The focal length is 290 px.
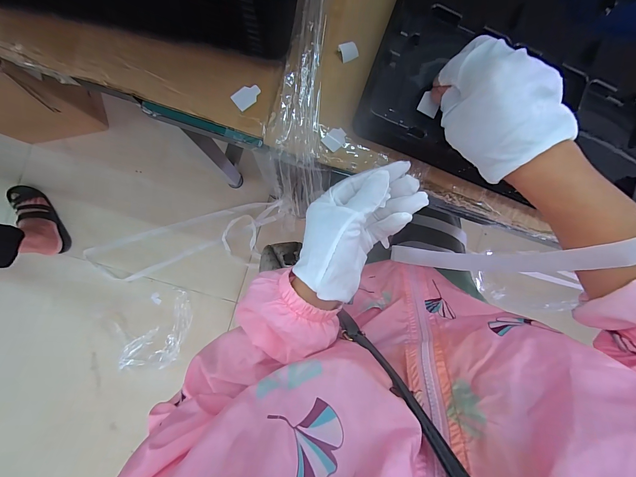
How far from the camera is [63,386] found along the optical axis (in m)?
1.28

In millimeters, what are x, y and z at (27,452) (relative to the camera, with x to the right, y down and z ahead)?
(-1197, 882, 1199)

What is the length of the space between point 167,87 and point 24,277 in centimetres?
111.8

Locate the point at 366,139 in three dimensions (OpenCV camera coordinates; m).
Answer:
(0.049, -0.100, 0.292)

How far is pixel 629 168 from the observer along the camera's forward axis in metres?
0.29

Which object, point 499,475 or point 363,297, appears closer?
point 499,475

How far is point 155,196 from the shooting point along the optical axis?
3.367 ft

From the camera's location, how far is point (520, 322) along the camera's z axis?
23.8 cm

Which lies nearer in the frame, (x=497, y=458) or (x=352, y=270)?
(x=497, y=458)

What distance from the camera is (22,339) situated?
1.09m

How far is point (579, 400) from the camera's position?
0.15 meters

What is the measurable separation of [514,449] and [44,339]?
1570 mm

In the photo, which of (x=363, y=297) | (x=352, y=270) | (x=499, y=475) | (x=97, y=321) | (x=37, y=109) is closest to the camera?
(x=499, y=475)

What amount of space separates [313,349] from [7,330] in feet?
4.53

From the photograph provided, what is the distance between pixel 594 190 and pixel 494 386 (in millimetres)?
147

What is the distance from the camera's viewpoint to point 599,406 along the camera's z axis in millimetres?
149

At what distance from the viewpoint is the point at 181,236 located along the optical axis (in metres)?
1.02

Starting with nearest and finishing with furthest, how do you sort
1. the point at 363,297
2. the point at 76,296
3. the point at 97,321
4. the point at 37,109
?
the point at 363,297, the point at 37,109, the point at 97,321, the point at 76,296

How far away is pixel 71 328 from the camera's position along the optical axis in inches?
47.87

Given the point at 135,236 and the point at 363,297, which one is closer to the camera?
the point at 363,297

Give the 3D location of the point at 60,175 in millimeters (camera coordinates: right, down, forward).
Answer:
(-874, -214, 986)

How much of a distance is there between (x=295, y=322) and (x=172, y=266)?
0.90m

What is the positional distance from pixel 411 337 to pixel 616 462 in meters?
0.18
